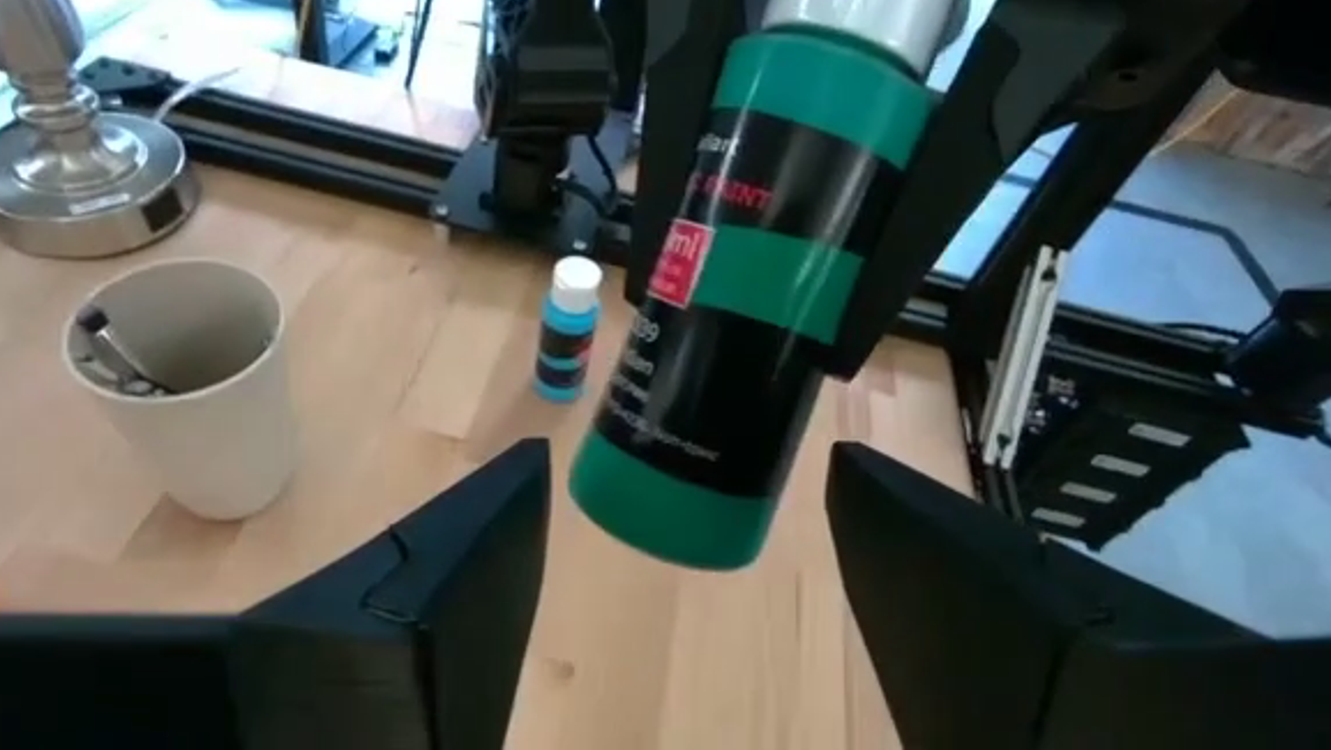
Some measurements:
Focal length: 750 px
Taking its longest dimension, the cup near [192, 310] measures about 13 centimeters.
